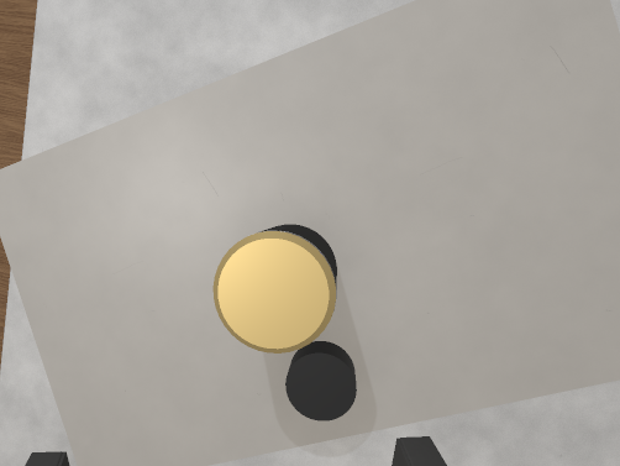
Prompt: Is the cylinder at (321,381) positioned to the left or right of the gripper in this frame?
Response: Right.

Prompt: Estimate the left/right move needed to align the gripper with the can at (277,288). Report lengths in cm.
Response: 2.9 cm to the right.

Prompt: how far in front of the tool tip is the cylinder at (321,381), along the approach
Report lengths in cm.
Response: 18.9 cm.

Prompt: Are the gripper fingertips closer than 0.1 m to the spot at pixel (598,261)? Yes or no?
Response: No.

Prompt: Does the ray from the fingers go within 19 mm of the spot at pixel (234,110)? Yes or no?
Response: No.

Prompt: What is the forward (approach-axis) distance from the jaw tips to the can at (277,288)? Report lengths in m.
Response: 0.153 m.

